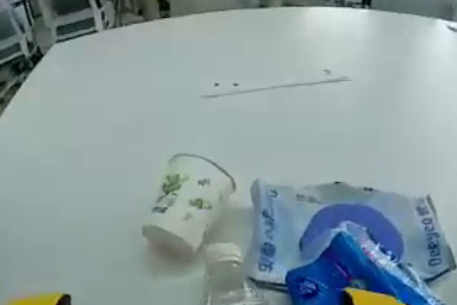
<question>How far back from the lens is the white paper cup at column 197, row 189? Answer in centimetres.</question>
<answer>26.4 centimetres</answer>
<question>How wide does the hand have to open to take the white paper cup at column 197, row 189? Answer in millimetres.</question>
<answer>55 millimetres</answer>
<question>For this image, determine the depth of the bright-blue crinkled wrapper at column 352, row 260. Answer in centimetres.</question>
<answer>20.2 centimetres</answer>
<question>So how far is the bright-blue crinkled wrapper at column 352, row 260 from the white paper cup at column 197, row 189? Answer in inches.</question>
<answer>5.8 inches</answer>
